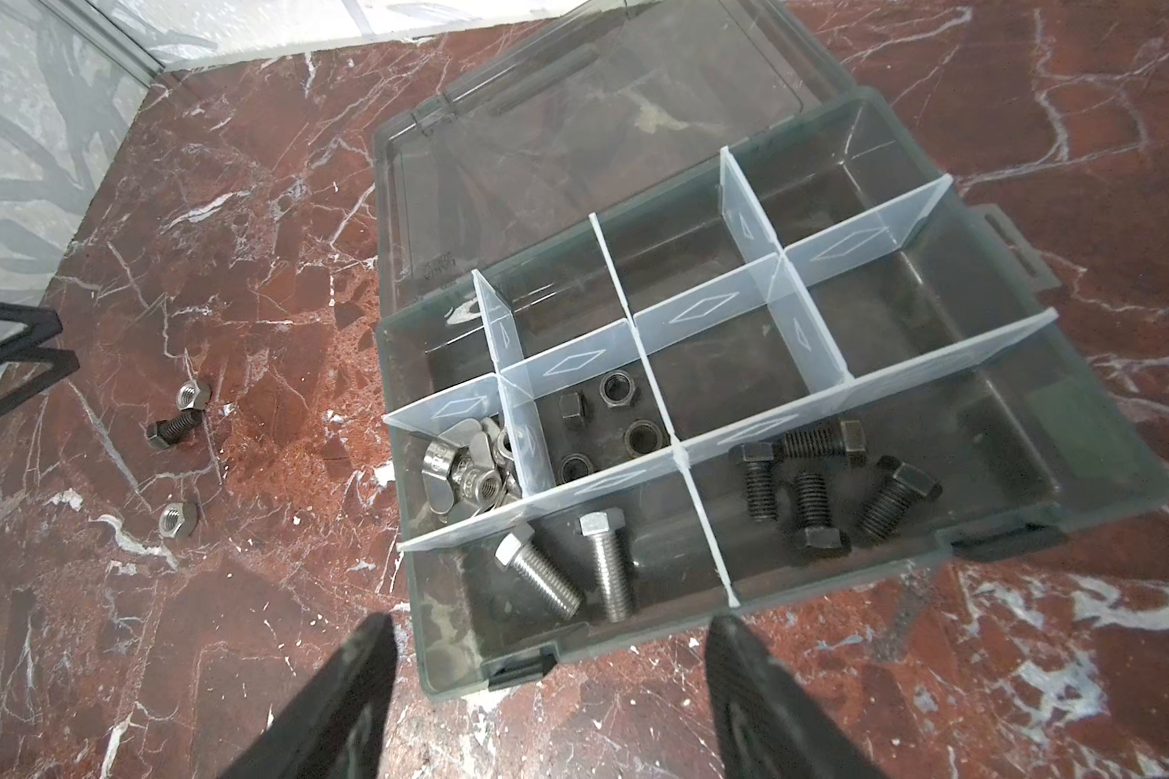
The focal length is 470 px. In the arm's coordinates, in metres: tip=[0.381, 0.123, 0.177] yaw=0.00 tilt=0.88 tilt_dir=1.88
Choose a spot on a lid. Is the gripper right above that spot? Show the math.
Lid: at (588, 118)
Going straight down, the gripper lands at: (649, 587)
Offset right in the image ~ -0.018 m
Offset up in the image ~ 0.298 m
Image right, in the arm's axes = (cos(yaw), sin(yaw)) = (cos(0.00), sin(0.00)) = (1.000, 0.000)
Image up, in the arm's axes = (-sin(yaw), cos(yaw)) = (0.000, 1.000)
Move = offset right * image right + offset up * image up = -0.018 * (1.000, 0.000) + 0.298 * (0.000, 1.000) = (-0.018, 0.298) m
Target = tip + move = (0.381, 0.123) + (-0.018, 0.298) = (0.363, 0.421) m
Distance to move = sqrt((-0.018)**2 + 0.298**2) = 0.299 m
Lined up (within 0.02 m)? 0.299 >= 0.02, so no
